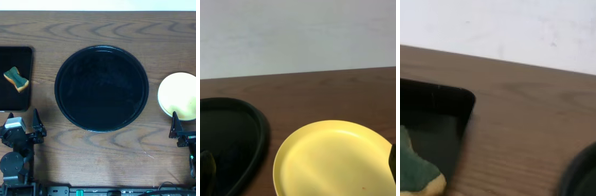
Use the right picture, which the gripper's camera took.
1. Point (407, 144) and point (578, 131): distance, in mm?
Best guess: 228 mm.
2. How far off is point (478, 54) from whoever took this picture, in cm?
Roughly 62.5 cm from the viewpoint.
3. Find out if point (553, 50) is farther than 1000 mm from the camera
No
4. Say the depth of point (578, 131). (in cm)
Looks like 45.4 cm.
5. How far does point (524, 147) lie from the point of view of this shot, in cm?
Somewhere near 40.9 cm.
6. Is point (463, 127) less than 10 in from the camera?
No
